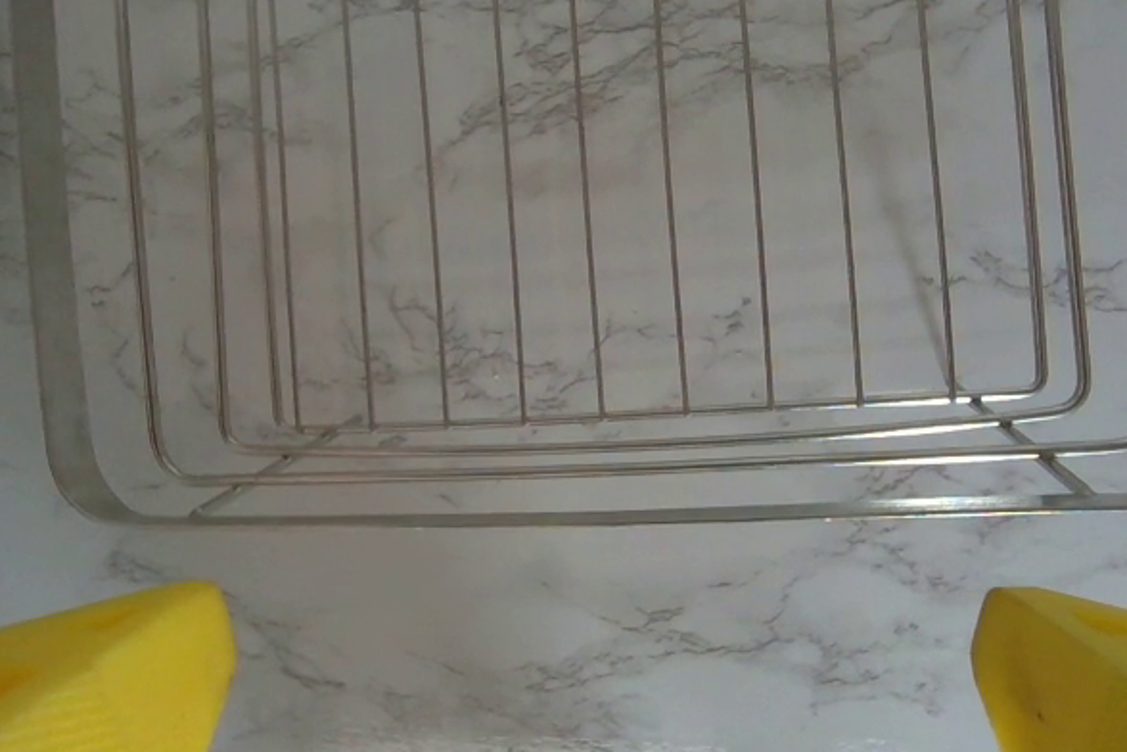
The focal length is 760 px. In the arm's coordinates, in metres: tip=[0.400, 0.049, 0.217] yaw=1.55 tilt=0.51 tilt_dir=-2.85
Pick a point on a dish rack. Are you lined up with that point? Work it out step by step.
Dish rack: at (503, 277)
Going straight down, the gripper lands at: (693, 451)
Error right in the picture ~ -0.076 m
Error up in the picture ~ 0.068 m
Picture right, in the arm's axes = (cos(yaw), sin(yaw)) = (cos(1.55), sin(1.55)) = (0.021, 1.000)
Picture up, in the arm's axes = (-sin(yaw), cos(yaw)) = (-1.000, 0.021)
Move = error right * picture right + error up * picture up = -0.076 * (0.021, 1.000) + 0.068 * (-1.000, 0.021) = (-0.070, -0.075) m
Target = tip + move = (0.400, 0.049) + (-0.070, -0.075) = (0.330, -0.026) m
Distance to move = sqrt((-0.070)**2 + (-0.075)**2) = 0.103 m
Lined up (within 0.02 m)? 0.103 >= 0.02, so no
